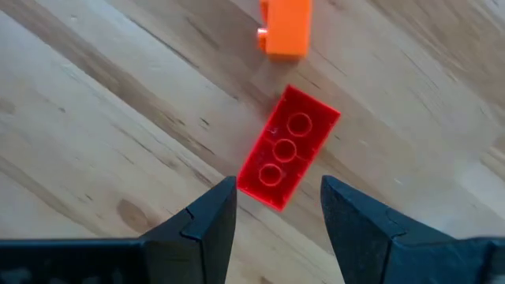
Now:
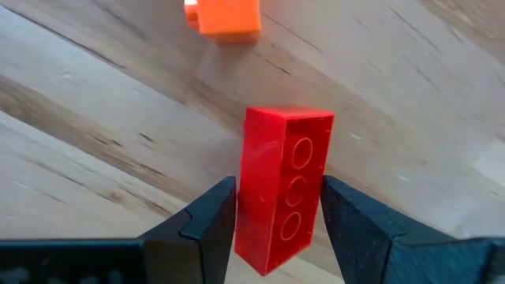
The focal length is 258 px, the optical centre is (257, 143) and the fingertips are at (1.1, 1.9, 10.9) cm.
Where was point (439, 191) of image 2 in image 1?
[428, 197]
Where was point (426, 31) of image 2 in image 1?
[427, 70]
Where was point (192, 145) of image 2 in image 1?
[237, 131]
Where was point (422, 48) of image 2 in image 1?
[423, 82]
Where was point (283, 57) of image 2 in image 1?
[316, 76]
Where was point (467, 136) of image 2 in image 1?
[454, 155]
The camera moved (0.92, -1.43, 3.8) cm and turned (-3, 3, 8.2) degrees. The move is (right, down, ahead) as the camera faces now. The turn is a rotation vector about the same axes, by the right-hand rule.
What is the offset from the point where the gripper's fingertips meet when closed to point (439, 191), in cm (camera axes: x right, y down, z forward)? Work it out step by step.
Same point in image 1: (428, 197)
Lens distortion: small
Corrected for the turn = (428, 197) rotated by (3, -3, -8.2) degrees = (413, 159)
Disparity in y = 159 - 191 = -32 px
Pixels from centre = 159 - 143 = 16 px
Depth = (focal length × move down - pixels from centre × move ahead) / disparity = (258 × (-1.43) - 16 × 3.8) / (-32) = (-368.94 - 60.8) / (-32) = -429.74 / (-32) = 13.4 cm
Right of the camera = (x - centre x) × depth / focal length = (439 - 257) × 13.4 / 258 = 9.5 cm
Down from the camera = (y - centre y) × depth / focal length = (191 - 143) × 13.4 / 258 = 2.5 cm
Offset = (right, down, depth) - fingertips = (9.5, 2.5, 13.4) - (1.1, 1.9, 10.9) = (8.4, 0.6, 2.5) cm
If I closed now, would that point be between the fingertips? no
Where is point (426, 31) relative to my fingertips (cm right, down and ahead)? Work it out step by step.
Same point in image 1: (427, 70)
Lens distortion: small
Corrected for the turn = (427, 70) rotated by (3, -3, -8.2) degrees = (398, 35)
Disparity in x = 398 - 426 = -28 px
Pixels from centre = 398 - 257 = 141 px
Depth = (focal length × move right - pixels from centre × move ahead) / disparity = (258 × 0.92 - 141 × 3.8) / (-28) = (237.36 - 535.8) / (-28) = -298.44 / (-28) = 10.7 cm
Right of the camera = (x - centre x) × depth / focal length = (426 - 257) × 10.7 / 258 = 7.0 cm
Down from the camera = (y - centre y) × depth / focal length = (31 - 143) × 10.7 / 258 = -4.6 cm
Offset = (right, down, depth) - fingertips = (7.0, -4.6, 10.7) - (1.1, 1.9, 10.9) = (5.9, -6.5, -0.2) cm
If I closed now, would that point be between the fingertips? no
